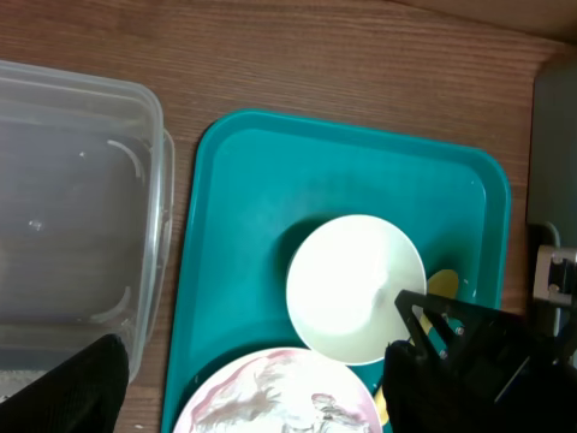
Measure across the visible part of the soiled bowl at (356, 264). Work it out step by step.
True size ≈ 12.3 cm
Edge pixels: (328, 356), (380, 219)
Size in pixels = √((380 − 328)² + (356 − 219)²) = 147 px
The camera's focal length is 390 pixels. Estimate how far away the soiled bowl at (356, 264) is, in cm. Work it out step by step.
Depth = focal length × true size / size in pixels = 390 × 12.3 / 147 = 32.6 cm
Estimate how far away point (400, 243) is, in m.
0.338
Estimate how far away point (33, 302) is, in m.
0.311
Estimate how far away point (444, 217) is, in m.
0.380
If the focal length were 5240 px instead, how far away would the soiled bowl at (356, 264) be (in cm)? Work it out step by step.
Depth = focal length × true size / size in pixels = 5240 × 12.3 / 147 = 438.4 cm
